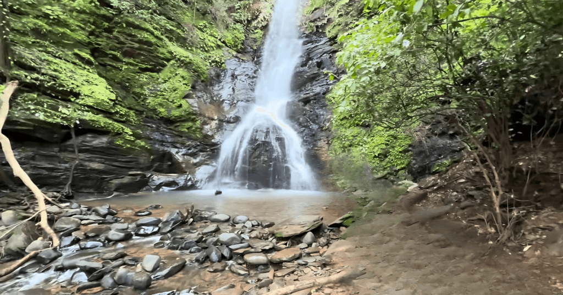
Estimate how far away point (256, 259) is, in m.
3.545
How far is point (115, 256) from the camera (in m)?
3.840
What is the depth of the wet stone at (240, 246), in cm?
399.8
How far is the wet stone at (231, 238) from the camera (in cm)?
420.7
